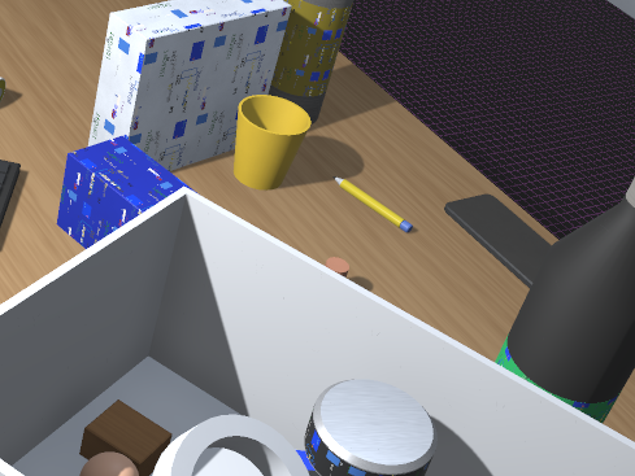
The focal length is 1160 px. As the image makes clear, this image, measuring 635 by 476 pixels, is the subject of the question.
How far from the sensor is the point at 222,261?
86.7cm

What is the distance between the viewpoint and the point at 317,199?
1.213m

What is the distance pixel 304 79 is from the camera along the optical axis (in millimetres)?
1287

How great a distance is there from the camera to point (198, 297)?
2.938 ft

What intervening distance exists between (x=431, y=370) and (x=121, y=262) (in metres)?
0.232

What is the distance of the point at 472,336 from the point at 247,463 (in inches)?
11.77

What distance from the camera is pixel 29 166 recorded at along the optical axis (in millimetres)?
1126

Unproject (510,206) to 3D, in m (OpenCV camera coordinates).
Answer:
(0.216, -0.035, 1.302)

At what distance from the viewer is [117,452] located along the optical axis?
82.3 cm

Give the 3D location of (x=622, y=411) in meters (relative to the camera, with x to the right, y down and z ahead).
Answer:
(0.277, 0.158, 1.062)

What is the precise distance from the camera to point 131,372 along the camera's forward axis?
931mm

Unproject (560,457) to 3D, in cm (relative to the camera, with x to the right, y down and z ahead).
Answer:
(16.4, 14.9, 78.9)

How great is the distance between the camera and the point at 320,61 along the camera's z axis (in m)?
1.278

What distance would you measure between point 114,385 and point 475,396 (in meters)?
0.293

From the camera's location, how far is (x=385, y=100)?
1.430 meters
